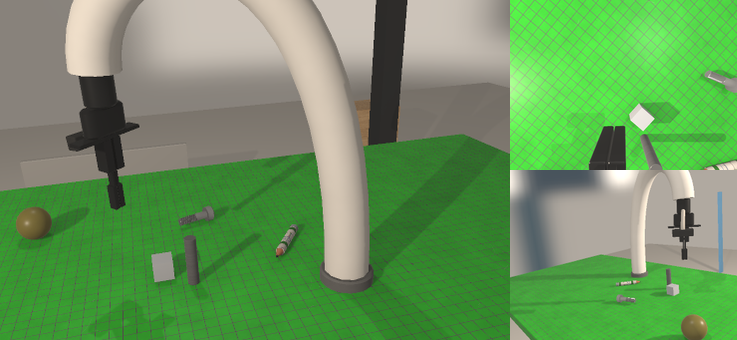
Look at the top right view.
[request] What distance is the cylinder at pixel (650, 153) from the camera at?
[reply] ~185 millimetres
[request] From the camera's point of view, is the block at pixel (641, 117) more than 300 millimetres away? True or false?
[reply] false
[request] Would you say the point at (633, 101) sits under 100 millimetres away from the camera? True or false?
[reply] false
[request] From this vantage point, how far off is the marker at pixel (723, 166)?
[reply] ~247 millimetres
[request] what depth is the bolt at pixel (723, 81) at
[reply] ~222 millimetres
